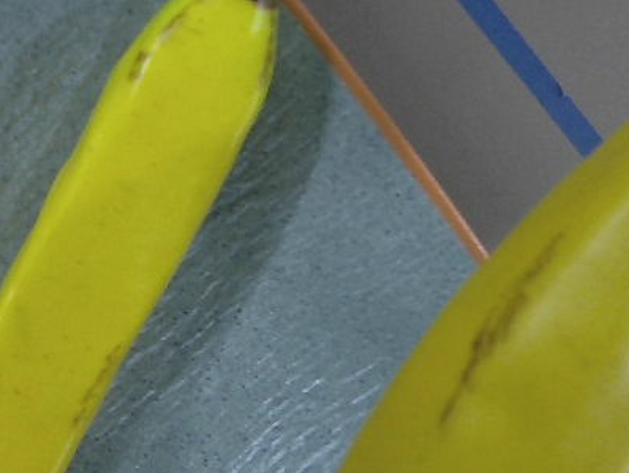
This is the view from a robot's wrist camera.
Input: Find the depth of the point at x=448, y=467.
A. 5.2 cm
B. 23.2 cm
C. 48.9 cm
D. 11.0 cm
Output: D
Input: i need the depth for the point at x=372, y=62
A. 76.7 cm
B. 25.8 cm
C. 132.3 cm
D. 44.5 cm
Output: B
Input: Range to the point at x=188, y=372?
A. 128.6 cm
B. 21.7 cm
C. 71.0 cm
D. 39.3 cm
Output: B
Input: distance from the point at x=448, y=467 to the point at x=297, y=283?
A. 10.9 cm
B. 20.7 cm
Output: A
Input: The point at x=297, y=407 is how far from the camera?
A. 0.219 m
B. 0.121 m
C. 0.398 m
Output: A
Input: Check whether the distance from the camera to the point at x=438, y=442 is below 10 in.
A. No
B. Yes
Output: B
